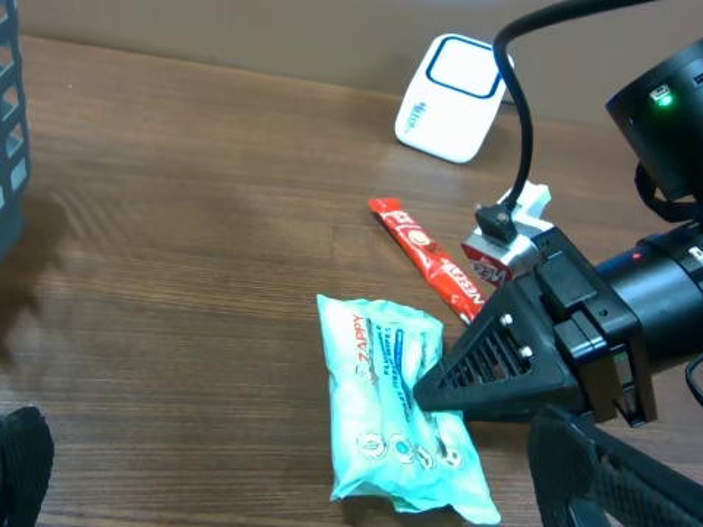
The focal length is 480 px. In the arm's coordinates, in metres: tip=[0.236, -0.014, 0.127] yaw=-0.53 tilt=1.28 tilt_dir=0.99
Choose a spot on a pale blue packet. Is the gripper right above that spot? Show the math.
Pale blue packet: at (406, 460)
Where the gripper would land: below the image
Error right in the image ≈ 0.071 m
Error up in the image ≈ 0.050 m
Image right, in the arm's axes = (cos(yaw), sin(yaw)) = (cos(-0.53), sin(-0.53)) = (0.863, -0.506)
Image up, in the arm's axes = (-sin(yaw), cos(yaw)) = (0.506, 0.863)
Move = error right * image right + error up * image up = 0.071 * (0.863, -0.506) + 0.050 * (0.506, 0.863) = (0.087, 0.007) m
New position = tip + move = (0.236, -0.014) + (0.087, 0.007) = (0.323, -0.007) m
Length of the move = sqrt(0.087^2 + 0.007^2) = 0.087 m
Lined up (within 0.02 m)? 0.087 >= 0.02, so no
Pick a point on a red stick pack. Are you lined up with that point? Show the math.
Red stick pack: at (438, 268)
Where the gripper would land: below the image
Error right in the image ≈ 0.130 m
Error up in the image ≈ 0.208 m
Image right, in the arm's axes = (cos(yaw), sin(yaw)) = (cos(-0.53), sin(-0.53)) = (0.863, -0.506)
Image up, in the arm's axes = (-sin(yaw), cos(yaw)) = (0.506, 0.863)
Move = error right * image right + error up * image up = 0.130 * (0.863, -0.506) + 0.208 * (0.506, 0.863) = (0.217, 0.114) m
New position = tip + move = (0.236, -0.014) + (0.217, 0.114) = (0.453, 0.100) m
Length of the move = sqrt(0.217^2 + 0.114^2) = 0.245 m
Lined up (within 0.02 m)? 0.245 >= 0.02, so no
